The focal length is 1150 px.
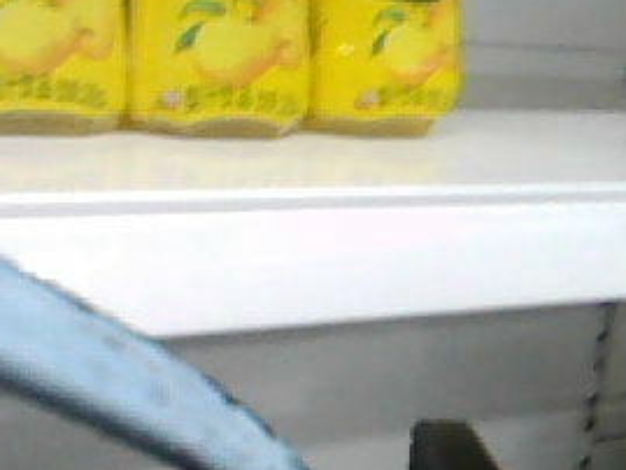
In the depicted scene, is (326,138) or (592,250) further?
(326,138)

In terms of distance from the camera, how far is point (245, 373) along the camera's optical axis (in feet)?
2.24

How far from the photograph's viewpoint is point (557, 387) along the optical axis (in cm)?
80.4

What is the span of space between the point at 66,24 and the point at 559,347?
21.41 inches

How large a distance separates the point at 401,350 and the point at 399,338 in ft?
0.06

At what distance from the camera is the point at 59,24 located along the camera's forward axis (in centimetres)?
33.0

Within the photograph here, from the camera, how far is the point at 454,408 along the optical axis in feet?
2.55

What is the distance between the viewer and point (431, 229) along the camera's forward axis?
0.955 ft

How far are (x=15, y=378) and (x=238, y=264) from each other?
18.2 centimetres

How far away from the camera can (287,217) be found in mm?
271

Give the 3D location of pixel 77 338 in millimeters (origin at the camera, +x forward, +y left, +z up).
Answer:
(88, 18, -8)

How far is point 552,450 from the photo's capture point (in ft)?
2.68

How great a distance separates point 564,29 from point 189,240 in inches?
20.10

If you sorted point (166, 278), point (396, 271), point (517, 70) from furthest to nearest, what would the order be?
1. point (517, 70)
2. point (396, 271)
3. point (166, 278)

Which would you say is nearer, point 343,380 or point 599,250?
point 599,250

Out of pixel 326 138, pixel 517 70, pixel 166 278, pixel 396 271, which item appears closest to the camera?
pixel 166 278

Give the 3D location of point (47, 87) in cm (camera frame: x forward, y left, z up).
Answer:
(33.1, 7.6, 4.2)

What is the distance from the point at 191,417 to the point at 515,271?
226 millimetres

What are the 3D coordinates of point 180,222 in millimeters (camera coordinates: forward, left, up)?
(257, 30, 3)

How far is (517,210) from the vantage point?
0.30m

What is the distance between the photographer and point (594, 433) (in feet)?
2.70

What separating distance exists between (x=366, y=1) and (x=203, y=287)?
15.6cm

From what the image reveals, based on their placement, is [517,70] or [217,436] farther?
[517,70]
